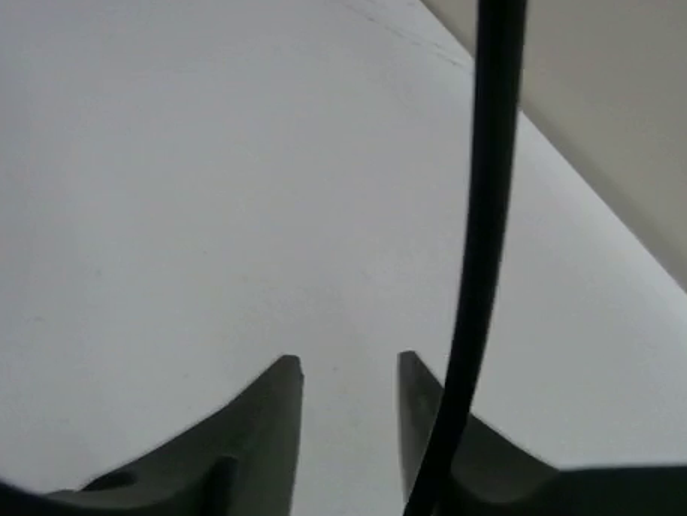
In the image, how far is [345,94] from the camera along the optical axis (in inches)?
21.75

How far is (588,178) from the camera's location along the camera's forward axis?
574 mm

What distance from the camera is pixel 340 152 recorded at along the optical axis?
504mm

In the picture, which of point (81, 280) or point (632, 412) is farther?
point (632, 412)

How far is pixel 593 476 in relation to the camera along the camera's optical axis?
1.26 inches

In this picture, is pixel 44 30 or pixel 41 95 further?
pixel 44 30

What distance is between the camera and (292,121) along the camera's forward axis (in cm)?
51.2

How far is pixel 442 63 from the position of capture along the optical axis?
0.623 metres

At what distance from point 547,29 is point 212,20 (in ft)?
1.045

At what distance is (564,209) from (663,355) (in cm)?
15.4

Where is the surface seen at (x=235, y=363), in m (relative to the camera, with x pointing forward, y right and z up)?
(0.367, -0.066, -0.065)

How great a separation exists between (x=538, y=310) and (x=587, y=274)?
0.072 meters

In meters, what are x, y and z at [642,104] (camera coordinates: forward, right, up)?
(0.518, 0.264, 0.135)

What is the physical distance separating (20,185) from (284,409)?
0.366 m

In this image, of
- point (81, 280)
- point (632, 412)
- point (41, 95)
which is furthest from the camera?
point (41, 95)

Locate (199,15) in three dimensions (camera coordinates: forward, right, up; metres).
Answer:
(0.568, -0.134, 0.224)

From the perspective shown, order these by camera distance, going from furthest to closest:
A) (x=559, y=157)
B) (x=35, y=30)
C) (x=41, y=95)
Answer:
1. (x=559, y=157)
2. (x=35, y=30)
3. (x=41, y=95)

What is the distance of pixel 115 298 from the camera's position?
1.225 feet

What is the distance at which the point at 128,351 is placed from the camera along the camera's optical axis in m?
0.355

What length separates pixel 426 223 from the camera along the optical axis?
48.0cm

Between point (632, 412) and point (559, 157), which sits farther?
point (559, 157)

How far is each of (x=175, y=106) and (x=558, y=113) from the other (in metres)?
0.365

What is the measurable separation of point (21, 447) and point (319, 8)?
49.9 centimetres
